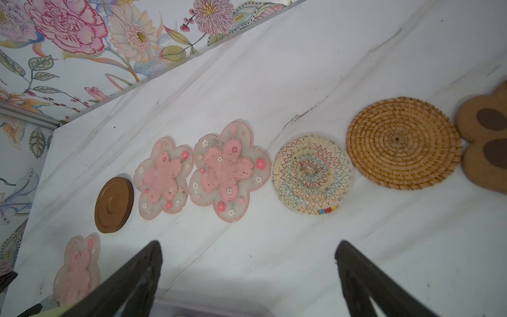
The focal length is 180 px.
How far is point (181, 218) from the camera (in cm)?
31.1
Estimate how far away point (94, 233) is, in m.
0.393
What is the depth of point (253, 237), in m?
0.252
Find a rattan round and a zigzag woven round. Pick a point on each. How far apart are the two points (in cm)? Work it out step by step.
Rattan round: pixel (403, 143), depth ≈ 20.8 cm
Zigzag woven round: pixel (311, 174), depth ≈ 24.0 cm
Difference across the image ≈ 10.5 cm
Depth difference = 24.0 − 20.8 = 3.2 cm
Straight-line distance = √(difference across the image² + depth difference²) = √(10.5² + 3.2²) = 11.0 cm
